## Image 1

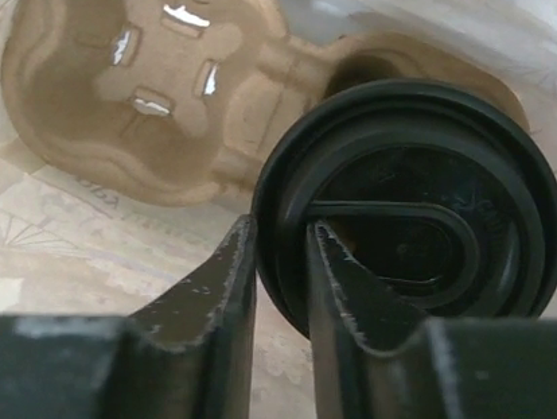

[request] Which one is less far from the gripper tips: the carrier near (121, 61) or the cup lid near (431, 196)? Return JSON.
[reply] {"estimate": "cup lid"}
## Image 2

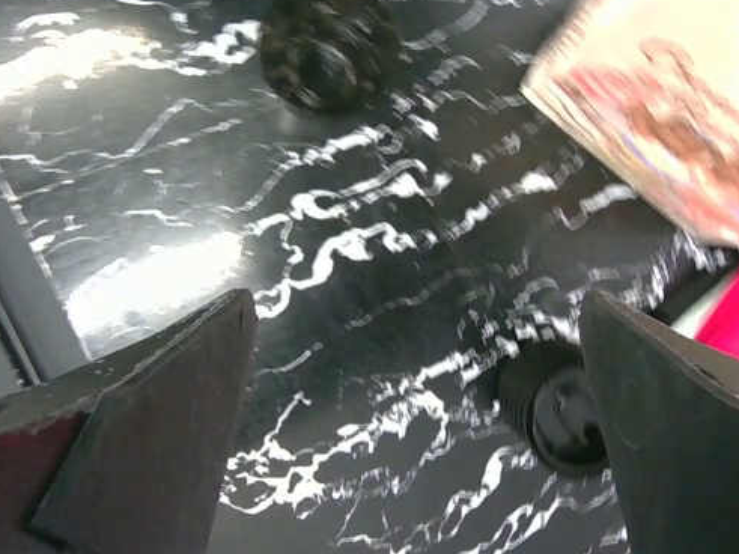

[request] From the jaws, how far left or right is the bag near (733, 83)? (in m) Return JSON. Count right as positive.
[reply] {"right_m": 0.154}
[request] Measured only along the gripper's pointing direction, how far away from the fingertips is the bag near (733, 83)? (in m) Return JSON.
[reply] {"estimate_m": 0.155}
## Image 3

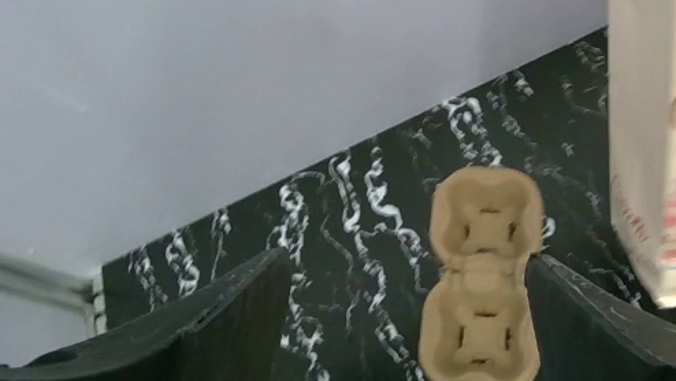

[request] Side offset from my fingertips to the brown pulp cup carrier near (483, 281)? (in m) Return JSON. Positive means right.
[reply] {"right_m": 0.063}
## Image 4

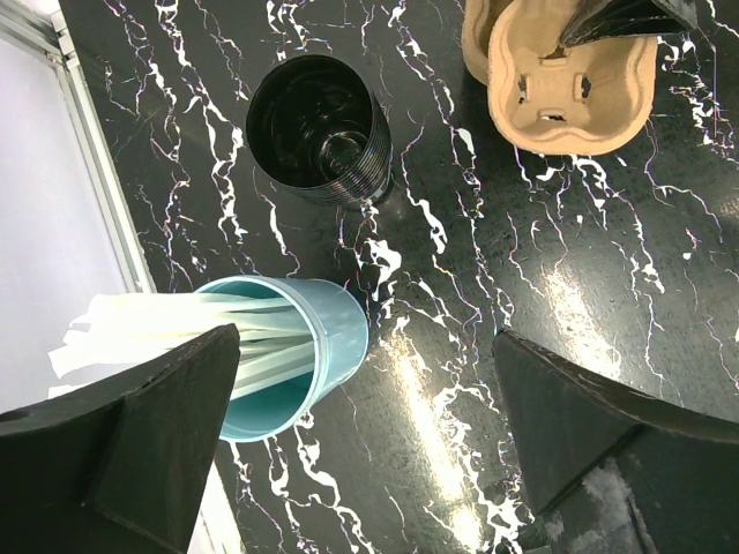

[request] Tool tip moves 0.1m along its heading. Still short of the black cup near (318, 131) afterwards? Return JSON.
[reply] {"estimate": true}
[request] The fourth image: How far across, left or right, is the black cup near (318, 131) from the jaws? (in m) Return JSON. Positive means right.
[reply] {"right_m": -0.043}
